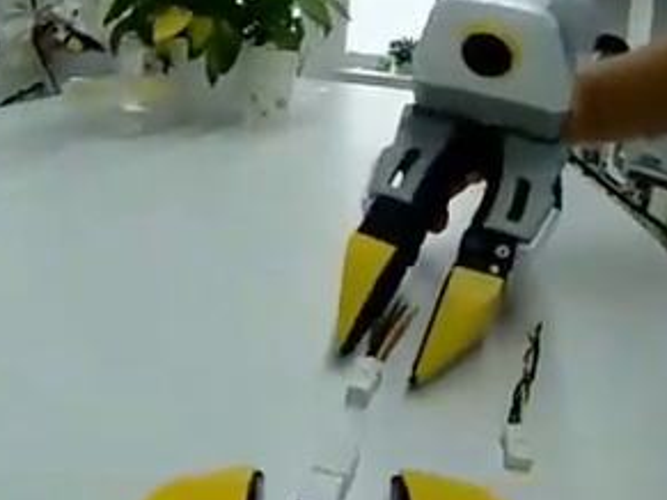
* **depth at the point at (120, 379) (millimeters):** 167
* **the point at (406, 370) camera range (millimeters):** 191
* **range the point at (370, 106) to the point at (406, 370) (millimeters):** 957
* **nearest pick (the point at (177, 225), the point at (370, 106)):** point at (177, 225)
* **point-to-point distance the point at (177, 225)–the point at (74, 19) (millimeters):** 1107
